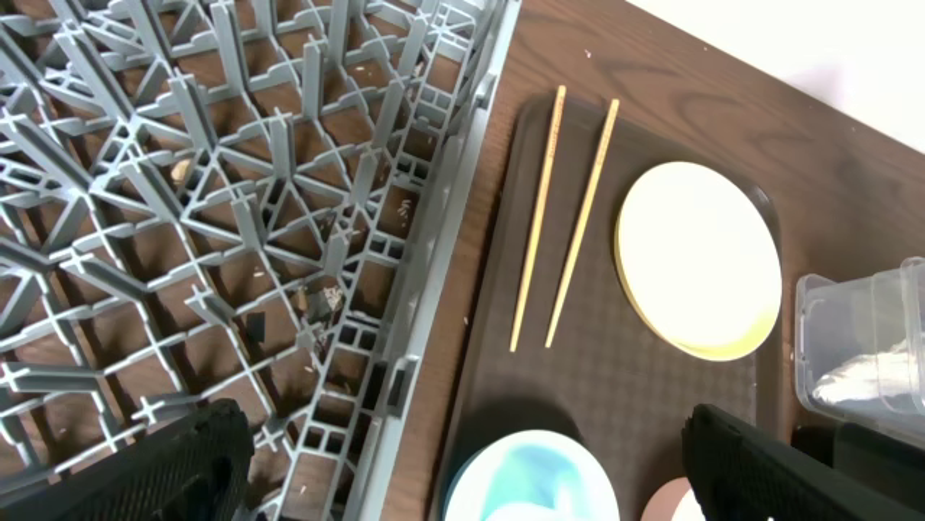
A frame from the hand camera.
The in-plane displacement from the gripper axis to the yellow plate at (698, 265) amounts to 219mm to the right and 126mm down.
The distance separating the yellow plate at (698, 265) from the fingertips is 410mm.
